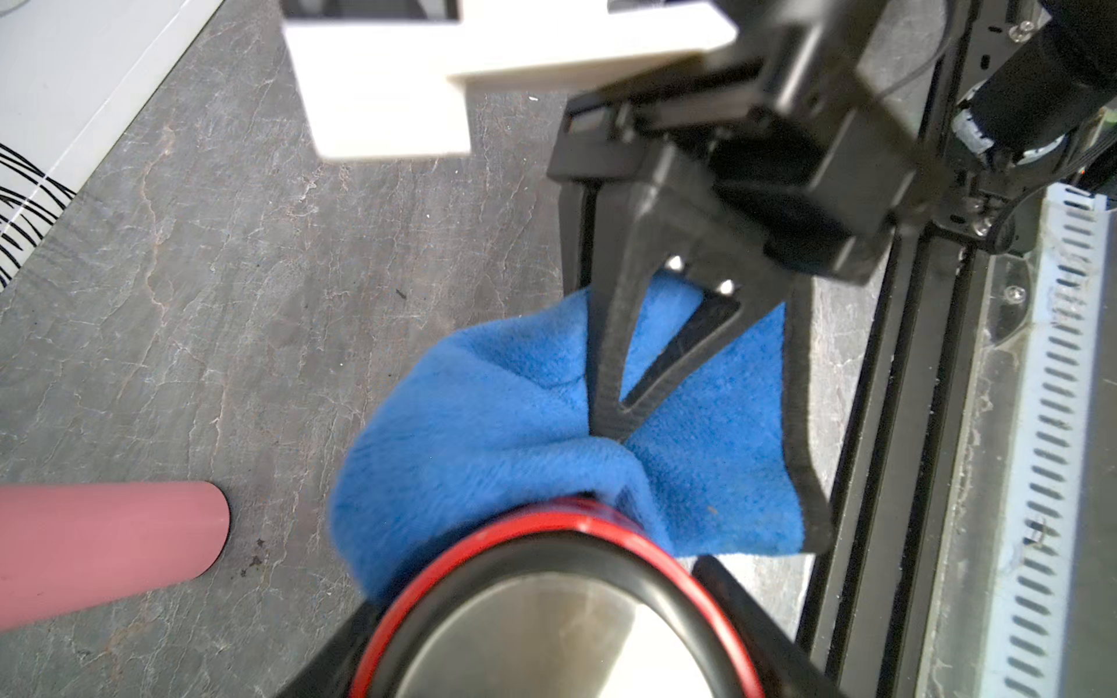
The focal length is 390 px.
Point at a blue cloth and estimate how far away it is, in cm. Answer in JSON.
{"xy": [405, 492], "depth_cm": 7.9}
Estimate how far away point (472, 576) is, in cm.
6.1
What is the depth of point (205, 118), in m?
0.392
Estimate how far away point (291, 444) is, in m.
0.300
